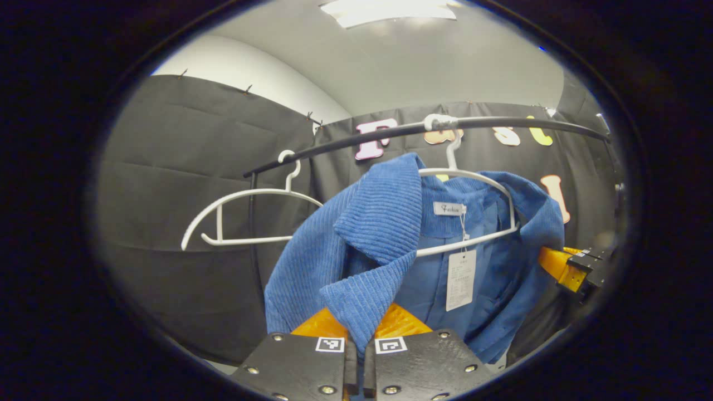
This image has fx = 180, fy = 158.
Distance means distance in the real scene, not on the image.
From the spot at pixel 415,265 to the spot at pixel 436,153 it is 86.2 centimetres.
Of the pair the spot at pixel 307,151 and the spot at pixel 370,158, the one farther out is the spot at pixel 370,158.
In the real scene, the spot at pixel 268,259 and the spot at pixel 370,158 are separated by 85.4 centimetres, point to point.
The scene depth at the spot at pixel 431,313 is 16.9 centimetres.
